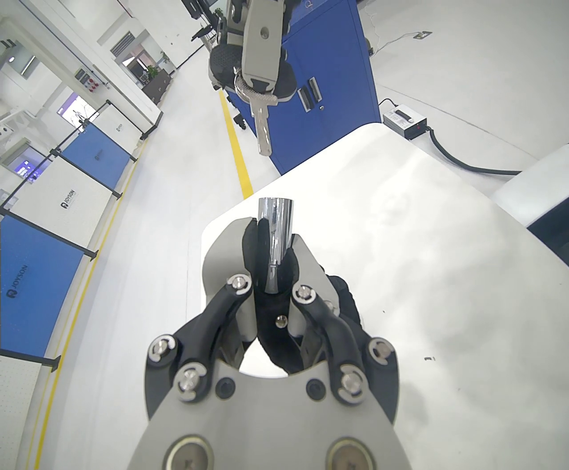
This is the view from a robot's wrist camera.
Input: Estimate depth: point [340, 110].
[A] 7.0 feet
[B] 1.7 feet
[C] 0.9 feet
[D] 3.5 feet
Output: D
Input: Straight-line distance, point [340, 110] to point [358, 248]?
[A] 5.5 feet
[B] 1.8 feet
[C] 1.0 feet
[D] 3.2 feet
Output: D
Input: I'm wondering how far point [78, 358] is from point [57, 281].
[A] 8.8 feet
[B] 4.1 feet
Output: B
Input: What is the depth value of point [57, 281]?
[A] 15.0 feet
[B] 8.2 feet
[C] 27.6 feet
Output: B
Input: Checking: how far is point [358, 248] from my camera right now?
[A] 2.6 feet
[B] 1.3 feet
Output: B
